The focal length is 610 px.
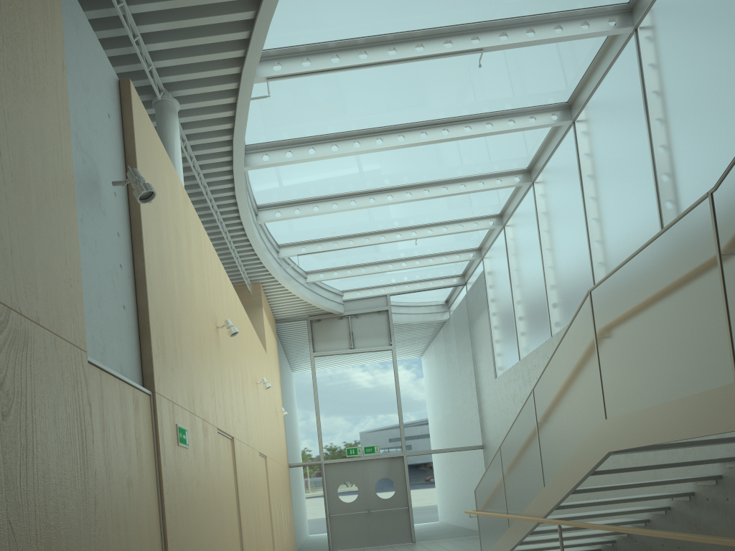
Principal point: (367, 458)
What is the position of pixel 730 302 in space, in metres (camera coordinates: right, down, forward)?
(1.84, -0.79, 3.10)

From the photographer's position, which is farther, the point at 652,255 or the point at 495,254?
the point at 495,254

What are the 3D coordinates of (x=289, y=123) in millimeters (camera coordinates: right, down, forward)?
(-962, -4132, 7536)

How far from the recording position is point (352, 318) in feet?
48.8

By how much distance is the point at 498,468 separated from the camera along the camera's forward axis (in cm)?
779

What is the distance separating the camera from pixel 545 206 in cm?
948

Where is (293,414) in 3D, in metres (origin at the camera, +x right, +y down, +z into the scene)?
(-1.78, -1.05, 14.62)

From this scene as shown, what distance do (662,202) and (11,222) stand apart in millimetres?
6281

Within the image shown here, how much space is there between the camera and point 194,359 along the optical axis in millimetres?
5079

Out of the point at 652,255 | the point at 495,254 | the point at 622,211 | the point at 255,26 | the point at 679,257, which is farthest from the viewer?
the point at 495,254

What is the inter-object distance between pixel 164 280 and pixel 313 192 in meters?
5.92

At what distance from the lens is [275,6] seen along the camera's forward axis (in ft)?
16.3

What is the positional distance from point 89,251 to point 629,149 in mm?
6263

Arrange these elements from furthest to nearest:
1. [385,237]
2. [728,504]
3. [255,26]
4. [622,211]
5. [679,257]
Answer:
[385,237]
[622,211]
[728,504]
[255,26]
[679,257]

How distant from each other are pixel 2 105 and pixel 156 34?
3.79m

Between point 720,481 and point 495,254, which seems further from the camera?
point 495,254

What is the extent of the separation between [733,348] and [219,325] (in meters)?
4.91

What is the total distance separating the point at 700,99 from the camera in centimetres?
559

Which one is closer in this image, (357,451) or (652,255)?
(652,255)

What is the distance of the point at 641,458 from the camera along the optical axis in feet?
23.7

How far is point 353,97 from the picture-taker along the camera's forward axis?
23.7 feet

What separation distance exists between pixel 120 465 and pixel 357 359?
11.9m

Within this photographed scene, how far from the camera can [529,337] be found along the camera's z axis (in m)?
10.8
